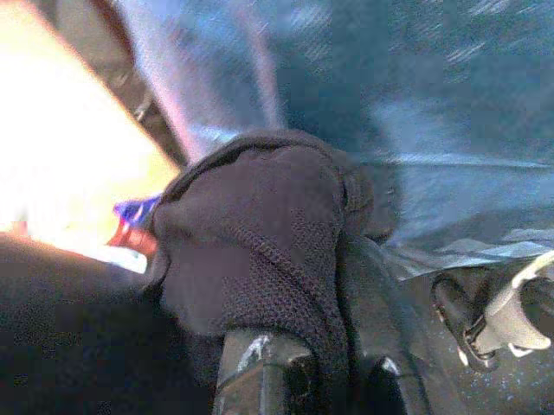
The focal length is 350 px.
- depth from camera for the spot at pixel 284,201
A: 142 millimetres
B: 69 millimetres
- B
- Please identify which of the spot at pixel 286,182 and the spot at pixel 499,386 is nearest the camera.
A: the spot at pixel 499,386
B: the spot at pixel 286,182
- B
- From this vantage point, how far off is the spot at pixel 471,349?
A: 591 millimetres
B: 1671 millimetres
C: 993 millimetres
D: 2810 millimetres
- A
